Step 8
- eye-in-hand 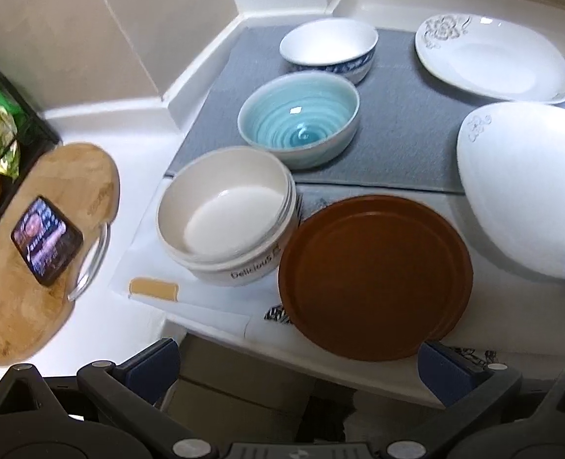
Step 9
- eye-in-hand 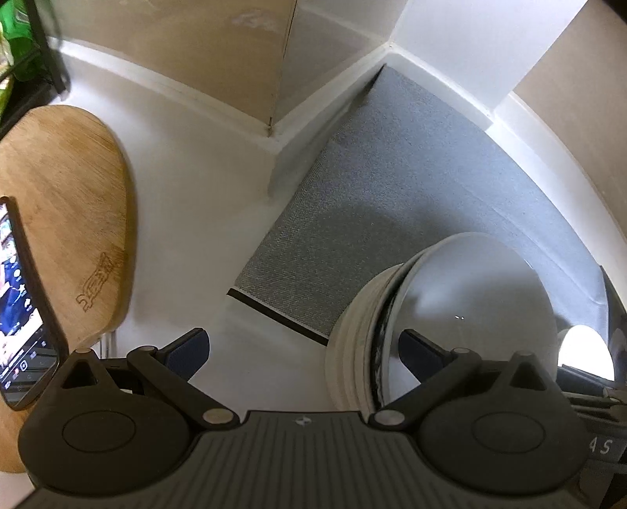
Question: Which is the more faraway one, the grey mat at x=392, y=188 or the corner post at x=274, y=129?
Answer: the grey mat

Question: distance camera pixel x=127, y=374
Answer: 3.1 inches

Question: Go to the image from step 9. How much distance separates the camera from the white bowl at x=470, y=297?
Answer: 5.6 inches

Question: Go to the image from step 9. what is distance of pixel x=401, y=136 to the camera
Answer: 9.8 inches

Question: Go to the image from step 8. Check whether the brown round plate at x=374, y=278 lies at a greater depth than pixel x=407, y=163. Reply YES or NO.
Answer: NO

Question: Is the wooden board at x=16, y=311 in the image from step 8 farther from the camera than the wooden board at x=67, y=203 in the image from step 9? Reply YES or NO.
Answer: YES

